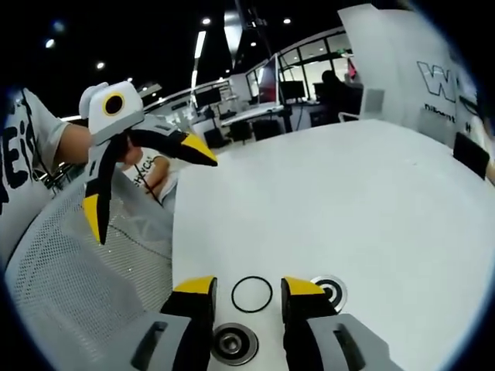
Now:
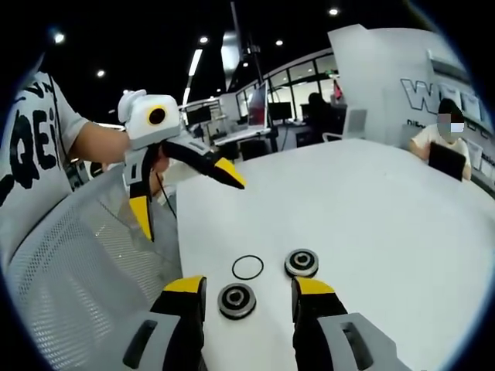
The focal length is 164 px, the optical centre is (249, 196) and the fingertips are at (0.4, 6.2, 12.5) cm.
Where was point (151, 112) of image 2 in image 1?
[107, 101]
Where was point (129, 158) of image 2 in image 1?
[92, 154]
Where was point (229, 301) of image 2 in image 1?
[223, 348]
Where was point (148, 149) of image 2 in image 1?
[111, 142]
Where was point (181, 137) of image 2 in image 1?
[146, 122]
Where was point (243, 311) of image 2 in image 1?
[242, 360]
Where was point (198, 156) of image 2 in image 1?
[163, 138]
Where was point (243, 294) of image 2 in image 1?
[240, 341]
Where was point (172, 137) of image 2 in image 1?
[136, 124]
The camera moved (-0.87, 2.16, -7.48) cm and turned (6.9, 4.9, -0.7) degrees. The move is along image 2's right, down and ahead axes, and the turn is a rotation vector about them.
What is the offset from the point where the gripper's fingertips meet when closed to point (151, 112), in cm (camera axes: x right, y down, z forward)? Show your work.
Same point in image 1: (107, 101)
Lens distortion: too large to triangulate
Estimated depth ≈ 15.4 cm
Right of the camera ≈ -11.8 cm
Down from the camera ≈ -10.2 cm
Offset = (right, down, depth) − fingertips = (-11.8, -10.2, 15.4) − (0.4, 6.2, 12.5) = (-12.2, -16.4, 2.9) cm
Would the fingertips close on that exact spot? no
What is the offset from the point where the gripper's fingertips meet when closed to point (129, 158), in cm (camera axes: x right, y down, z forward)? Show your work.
Same point in image 1: (92, 154)
Lens distortion: too large to triangulate
Estimated depth ≈ 16.6 cm
Right of the camera ≈ -15.5 cm
Down from the camera ≈ -5.0 cm
Offset = (right, down, depth) − fingertips = (-15.5, -5.0, 16.6) − (0.4, 6.2, 12.5) = (-15.9, -11.2, 4.1) cm
Would the fingertips close on that exact spot? no
